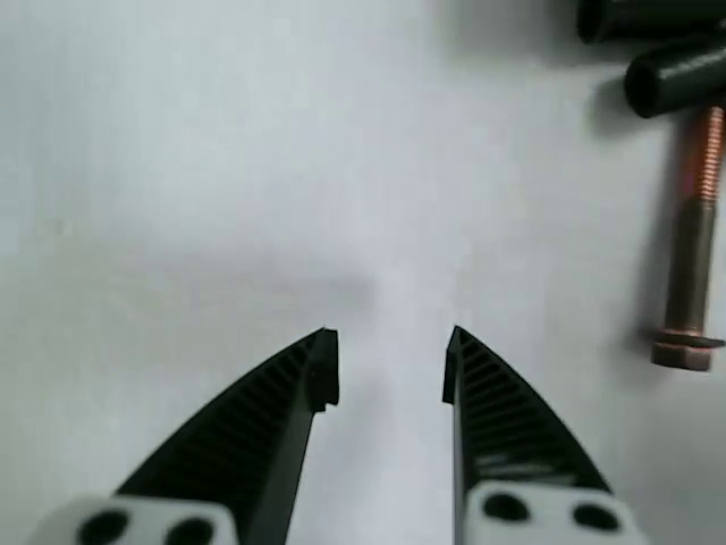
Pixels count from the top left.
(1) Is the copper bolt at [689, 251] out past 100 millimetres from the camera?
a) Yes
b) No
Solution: a
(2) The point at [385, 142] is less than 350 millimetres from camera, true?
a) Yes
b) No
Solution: a
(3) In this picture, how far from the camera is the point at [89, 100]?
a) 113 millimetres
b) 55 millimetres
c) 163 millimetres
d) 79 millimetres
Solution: c
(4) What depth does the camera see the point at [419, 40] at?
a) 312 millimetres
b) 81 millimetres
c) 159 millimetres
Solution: c
